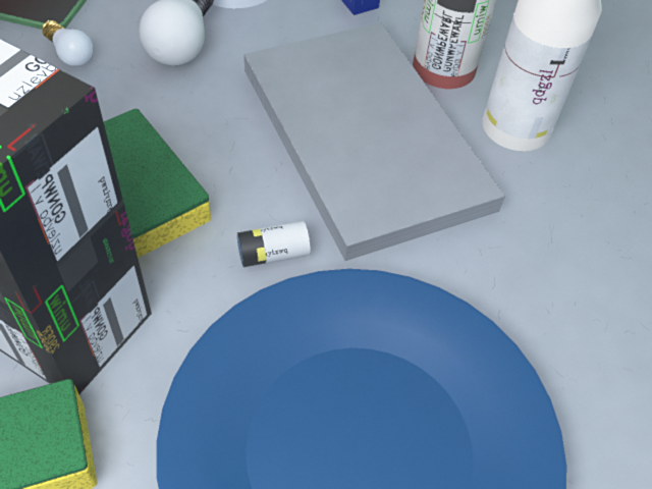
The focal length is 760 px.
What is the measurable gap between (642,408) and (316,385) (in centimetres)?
22.1

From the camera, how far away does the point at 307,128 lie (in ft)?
2.050

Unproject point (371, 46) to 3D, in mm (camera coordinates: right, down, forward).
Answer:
(41, -179, 690)

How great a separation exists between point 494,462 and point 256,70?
379 millimetres

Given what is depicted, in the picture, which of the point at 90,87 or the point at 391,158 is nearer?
the point at 90,87

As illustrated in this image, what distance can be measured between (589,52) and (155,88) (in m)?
0.410

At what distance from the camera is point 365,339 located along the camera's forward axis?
52.9 cm

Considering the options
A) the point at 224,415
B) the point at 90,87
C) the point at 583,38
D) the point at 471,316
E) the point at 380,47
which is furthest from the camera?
the point at 380,47

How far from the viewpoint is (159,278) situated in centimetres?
55.6

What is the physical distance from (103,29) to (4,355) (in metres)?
0.342

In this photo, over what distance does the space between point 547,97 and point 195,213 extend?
28.9 centimetres

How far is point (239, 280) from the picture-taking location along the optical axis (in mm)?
559

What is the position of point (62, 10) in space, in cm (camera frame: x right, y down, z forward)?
(-24.7, -21.9, 71.6)

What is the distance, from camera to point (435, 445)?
48.8 centimetres

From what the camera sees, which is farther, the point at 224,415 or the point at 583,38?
the point at 583,38

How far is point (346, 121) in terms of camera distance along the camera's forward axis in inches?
24.89

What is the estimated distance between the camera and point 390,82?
0.664 metres

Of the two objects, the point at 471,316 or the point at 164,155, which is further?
the point at 164,155

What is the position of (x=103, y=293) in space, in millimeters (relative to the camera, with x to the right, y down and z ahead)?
(-136, 30, 466)

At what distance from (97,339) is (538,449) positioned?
0.937 feet

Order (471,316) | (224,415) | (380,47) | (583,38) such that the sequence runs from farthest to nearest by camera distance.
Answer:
(380,47)
(583,38)
(471,316)
(224,415)

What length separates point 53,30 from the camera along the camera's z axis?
0.678 metres

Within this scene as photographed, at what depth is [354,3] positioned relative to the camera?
2.417ft
